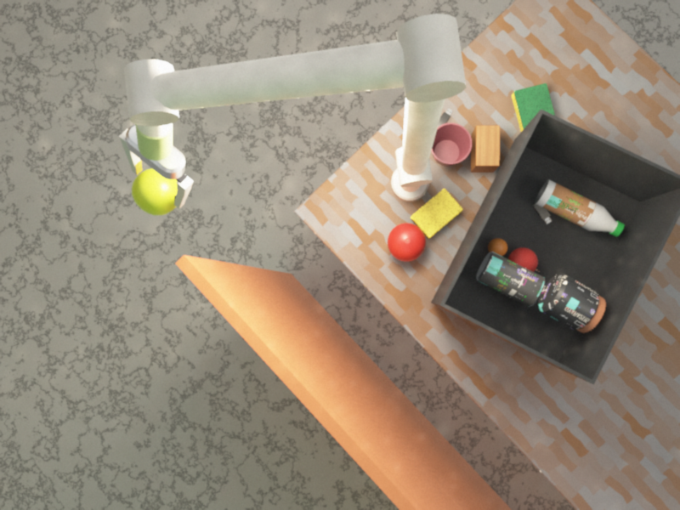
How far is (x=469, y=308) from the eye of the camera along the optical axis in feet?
4.255

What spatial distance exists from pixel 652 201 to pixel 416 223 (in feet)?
1.548

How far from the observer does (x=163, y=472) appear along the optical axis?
218.7 cm

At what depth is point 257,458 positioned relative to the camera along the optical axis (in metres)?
2.164

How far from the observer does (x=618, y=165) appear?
1.150 meters

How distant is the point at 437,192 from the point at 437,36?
756 mm

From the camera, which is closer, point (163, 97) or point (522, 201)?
point (163, 97)

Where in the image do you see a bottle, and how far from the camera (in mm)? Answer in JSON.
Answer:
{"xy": [577, 209], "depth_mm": 1230}

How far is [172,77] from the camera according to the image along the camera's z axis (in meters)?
0.731

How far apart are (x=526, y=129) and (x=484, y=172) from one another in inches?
6.41

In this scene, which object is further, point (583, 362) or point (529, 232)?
point (529, 232)

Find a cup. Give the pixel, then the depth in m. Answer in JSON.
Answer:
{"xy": [450, 144], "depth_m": 1.319}

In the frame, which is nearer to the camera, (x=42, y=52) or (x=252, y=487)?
(x=252, y=487)

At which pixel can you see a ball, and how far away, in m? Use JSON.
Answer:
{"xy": [497, 246], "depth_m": 1.261}

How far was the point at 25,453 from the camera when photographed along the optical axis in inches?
87.74

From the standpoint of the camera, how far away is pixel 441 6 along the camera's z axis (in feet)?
7.247

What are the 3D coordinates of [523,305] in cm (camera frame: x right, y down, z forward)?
(39.1, 10.8, 128.9)

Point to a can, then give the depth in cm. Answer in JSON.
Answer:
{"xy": [511, 279], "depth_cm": 118.6}

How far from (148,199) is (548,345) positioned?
85.8 centimetres

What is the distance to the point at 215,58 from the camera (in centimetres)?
226.1

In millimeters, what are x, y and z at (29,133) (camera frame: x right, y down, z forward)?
(-1182, -464, 2299)
